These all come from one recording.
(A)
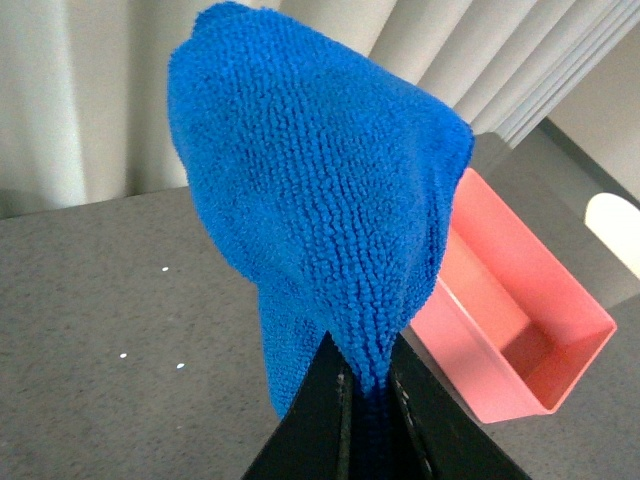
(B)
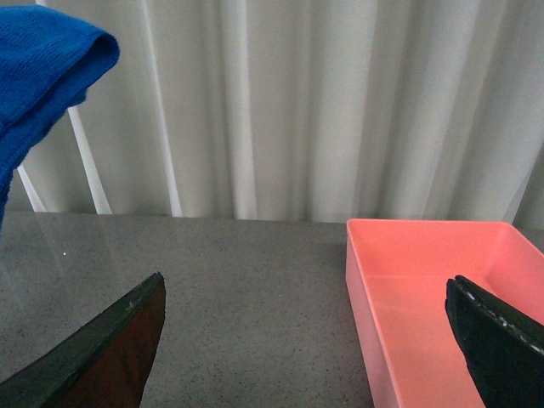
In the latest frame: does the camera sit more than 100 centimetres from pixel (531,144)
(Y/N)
N.
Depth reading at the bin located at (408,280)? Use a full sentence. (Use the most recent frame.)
The bin located at (408,280) lies at roughly 53.9 centimetres from the camera.
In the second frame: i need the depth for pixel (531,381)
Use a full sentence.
The camera is separated from pixel (531,381) by 7.0 centimetres.
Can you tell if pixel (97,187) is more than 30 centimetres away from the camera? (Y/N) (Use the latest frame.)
Y.
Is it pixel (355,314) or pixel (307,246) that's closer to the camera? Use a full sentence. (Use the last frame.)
In the comparison between pixel (355,314) and pixel (307,246), the closer to the camera is pixel (355,314).
